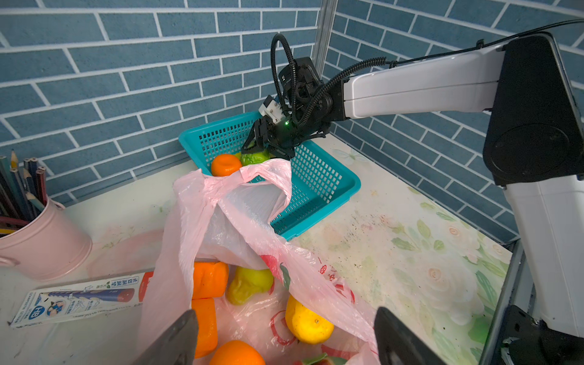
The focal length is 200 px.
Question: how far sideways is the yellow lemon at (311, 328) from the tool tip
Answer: Right by 4.0 cm.

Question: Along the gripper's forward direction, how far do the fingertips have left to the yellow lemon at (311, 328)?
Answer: 11.6 cm.

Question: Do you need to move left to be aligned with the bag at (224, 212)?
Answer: Yes.

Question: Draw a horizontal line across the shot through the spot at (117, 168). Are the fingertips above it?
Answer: No.

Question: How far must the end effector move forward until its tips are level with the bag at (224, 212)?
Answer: 14.5 cm.

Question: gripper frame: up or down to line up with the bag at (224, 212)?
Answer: Down.

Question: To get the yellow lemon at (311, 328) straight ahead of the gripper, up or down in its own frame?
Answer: Down.

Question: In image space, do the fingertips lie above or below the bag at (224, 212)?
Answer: Below.

